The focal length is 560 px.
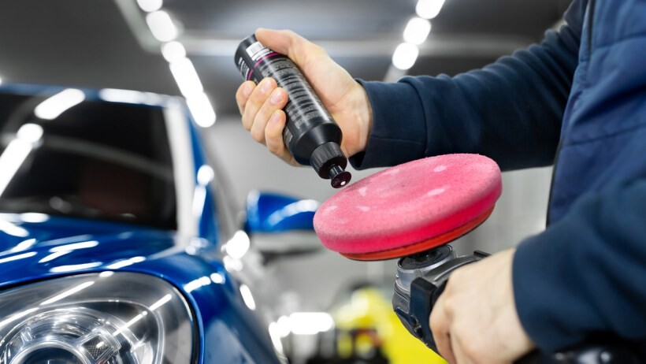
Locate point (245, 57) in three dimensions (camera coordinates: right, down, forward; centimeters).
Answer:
(-15, -24, 109)

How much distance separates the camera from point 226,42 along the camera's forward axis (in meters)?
6.16

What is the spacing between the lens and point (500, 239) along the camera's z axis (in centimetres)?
700

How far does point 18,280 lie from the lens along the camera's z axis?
758 millimetres

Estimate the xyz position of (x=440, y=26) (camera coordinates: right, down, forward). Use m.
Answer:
(1.24, -1.64, 5.90)

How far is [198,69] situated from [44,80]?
247 cm

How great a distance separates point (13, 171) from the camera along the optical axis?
4.87ft

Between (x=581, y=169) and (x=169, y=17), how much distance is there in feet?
18.5

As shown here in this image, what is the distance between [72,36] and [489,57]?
4.87m

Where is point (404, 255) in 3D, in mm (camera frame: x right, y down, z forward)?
(96, 87, 658)

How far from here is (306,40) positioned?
112cm

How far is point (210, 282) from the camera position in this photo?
0.88 m

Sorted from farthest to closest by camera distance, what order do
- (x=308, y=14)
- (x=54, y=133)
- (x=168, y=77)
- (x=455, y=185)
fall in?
(x=168, y=77) > (x=308, y=14) > (x=54, y=133) > (x=455, y=185)

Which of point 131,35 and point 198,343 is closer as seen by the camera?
point 198,343

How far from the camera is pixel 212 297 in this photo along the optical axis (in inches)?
32.7

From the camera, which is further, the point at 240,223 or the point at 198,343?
the point at 240,223

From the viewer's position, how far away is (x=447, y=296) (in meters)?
0.59

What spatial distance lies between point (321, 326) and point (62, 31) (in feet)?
15.0

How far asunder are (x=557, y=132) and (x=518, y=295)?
27.2 inches

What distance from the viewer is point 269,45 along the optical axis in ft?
3.52

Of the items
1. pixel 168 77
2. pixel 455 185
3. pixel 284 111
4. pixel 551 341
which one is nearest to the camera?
pixel 551 341

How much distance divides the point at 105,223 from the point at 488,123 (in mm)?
915

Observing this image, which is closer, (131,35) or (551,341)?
(551,341)
